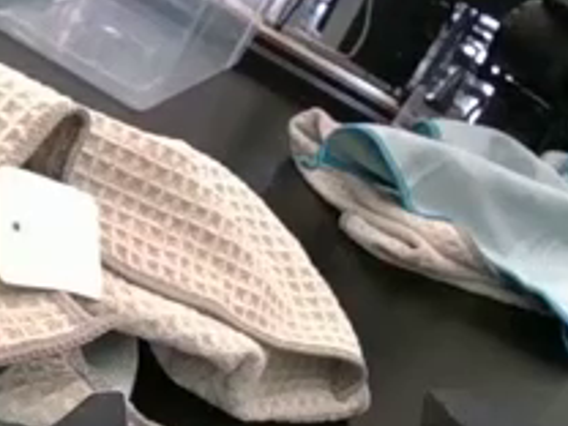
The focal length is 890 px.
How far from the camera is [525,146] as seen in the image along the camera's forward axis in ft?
2.339

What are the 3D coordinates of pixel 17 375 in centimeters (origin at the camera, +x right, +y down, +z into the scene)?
(-7.8, 4.8, 25.0)

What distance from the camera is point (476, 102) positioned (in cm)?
73.3

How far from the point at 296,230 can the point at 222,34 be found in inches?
7.00

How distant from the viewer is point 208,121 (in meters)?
0.592

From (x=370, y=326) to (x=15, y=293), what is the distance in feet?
0.791

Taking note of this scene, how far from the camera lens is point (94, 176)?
0.966 ft

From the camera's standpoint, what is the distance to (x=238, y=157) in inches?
22.02

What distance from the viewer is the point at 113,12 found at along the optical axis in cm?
53.5

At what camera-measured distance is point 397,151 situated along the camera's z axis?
541mm

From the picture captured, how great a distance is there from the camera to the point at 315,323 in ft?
1.097

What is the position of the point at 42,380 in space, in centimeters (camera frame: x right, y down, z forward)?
(-7.2, 5.0, 25.5)

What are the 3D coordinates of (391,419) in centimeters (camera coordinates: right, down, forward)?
(4.6, 9.0, 38.4)

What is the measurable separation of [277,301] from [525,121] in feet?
1.458

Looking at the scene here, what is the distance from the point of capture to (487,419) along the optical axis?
9.5 centimetres

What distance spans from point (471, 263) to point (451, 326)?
6.2cm

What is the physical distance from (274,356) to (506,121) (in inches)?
17.21
